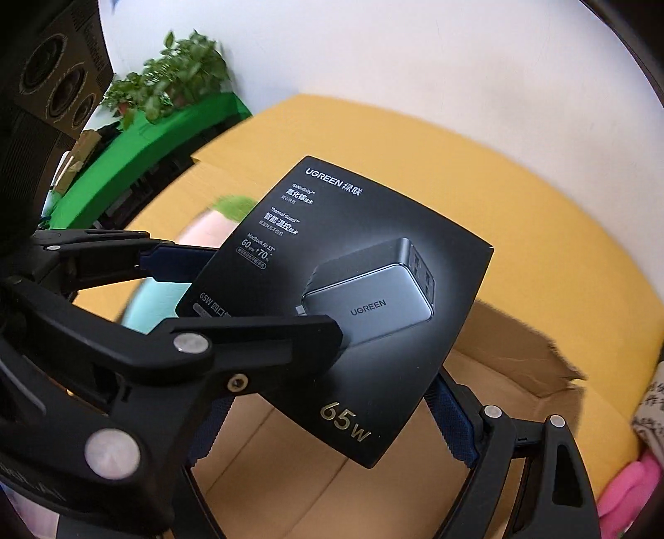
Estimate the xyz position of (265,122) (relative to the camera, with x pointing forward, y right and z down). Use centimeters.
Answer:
(54.0, -16.3, -41.4)

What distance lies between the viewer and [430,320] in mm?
97

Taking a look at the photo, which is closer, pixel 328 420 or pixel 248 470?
pixel 328 420

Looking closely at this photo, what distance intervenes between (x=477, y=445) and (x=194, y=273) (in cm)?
14.4

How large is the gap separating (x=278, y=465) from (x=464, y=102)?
0.669 m

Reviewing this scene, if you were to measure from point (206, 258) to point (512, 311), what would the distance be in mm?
332

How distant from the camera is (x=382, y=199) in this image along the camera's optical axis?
11.8 cm

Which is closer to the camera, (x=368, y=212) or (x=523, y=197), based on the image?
(x=368, y=212)

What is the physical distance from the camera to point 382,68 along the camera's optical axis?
0.412m

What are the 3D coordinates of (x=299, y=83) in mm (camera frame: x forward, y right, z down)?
(576, -89, -596)

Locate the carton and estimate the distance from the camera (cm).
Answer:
(519, 365), 18.8 cm

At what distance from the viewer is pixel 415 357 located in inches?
3.69

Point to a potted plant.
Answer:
(174, 79)

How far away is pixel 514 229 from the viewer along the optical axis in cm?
32.1

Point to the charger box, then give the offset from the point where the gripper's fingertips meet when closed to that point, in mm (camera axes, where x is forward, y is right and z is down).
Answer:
(374,290), offset (-33, 16, -34)

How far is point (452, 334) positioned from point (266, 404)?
8.18 inches

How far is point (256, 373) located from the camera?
63mm

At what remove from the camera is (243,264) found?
0.115 meters

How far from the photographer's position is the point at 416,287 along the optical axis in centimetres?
9.3

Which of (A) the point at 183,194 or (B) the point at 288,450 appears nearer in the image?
(B) the point at 288,450
